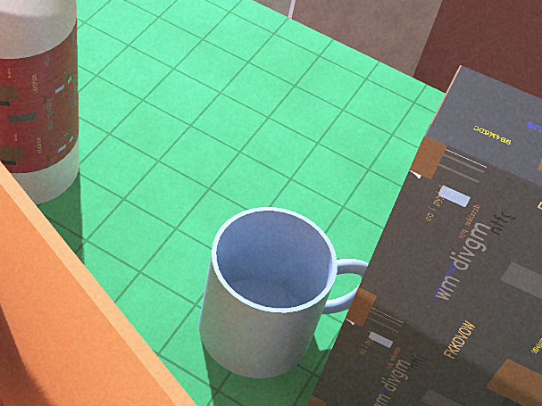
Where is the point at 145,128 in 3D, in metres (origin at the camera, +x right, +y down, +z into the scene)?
(-0.106, -0.063, 0.754)

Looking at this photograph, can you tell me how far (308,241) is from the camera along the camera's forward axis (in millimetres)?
617

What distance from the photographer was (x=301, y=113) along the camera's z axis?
0.79 m

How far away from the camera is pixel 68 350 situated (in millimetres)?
465

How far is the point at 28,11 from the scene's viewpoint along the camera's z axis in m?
0.54

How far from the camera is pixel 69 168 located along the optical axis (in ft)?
2.25

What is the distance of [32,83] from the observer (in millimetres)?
588

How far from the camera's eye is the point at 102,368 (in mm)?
431

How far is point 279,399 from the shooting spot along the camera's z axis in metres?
0.62

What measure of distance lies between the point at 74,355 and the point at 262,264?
22.2cm

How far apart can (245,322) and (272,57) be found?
13.13 inches

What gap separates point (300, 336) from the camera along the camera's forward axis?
59.7 centimetres

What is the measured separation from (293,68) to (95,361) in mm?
453

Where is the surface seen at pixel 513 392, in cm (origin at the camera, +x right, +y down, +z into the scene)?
(12.6, 9.9, 47.5)

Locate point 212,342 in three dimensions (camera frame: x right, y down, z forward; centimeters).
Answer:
(-4.1, 9.6, 62.0)
